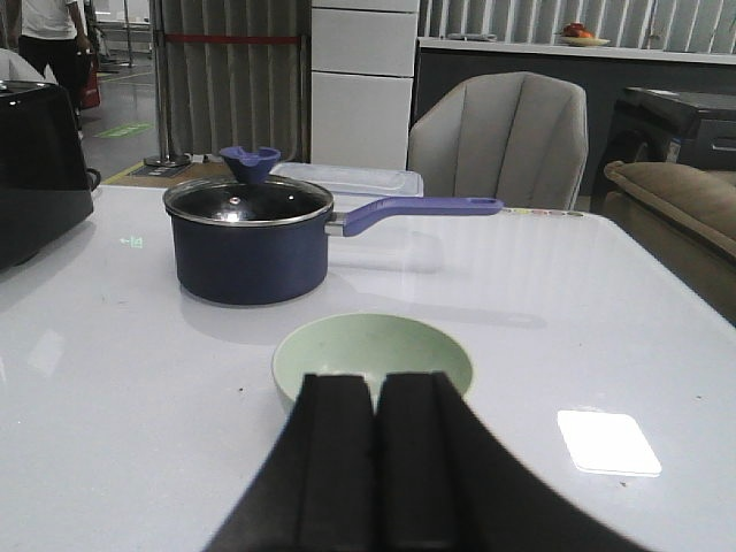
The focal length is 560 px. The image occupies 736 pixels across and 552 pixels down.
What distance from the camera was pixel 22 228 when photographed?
1.996ft

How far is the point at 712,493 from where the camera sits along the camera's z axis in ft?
1.197

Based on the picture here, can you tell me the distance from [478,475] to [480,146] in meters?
1.630

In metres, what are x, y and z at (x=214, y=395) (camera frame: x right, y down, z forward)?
(-0.114, 0.101, 0.432)

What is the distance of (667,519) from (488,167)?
1382mm

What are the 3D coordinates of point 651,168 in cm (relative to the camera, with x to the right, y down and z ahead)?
(82.2, -27.0, 163.5)

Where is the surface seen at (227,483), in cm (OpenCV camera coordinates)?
(-8.5, 13.6, 35.2)

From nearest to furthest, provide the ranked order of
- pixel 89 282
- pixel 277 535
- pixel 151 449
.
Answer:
pixel 277 535
pixel 151 449
pixel 89 282

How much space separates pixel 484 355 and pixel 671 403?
14.9 cm

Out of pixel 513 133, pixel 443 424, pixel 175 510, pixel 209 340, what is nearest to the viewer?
pixel 443 424

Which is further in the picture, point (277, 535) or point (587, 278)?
point (587, 278)

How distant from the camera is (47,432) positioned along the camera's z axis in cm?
38.6

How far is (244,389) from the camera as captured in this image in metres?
0.440

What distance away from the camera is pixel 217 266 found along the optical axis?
0.545 m

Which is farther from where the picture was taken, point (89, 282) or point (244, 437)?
point (89, 282)

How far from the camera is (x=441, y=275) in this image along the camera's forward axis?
66.6cm

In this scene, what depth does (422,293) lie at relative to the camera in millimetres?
618

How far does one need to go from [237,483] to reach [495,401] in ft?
0.670

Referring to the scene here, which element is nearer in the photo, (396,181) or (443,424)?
(443,424)

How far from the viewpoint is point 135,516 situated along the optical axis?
32.6cm

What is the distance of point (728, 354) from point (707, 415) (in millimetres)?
119

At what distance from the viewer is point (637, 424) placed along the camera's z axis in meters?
0.426

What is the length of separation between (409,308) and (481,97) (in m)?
1.189
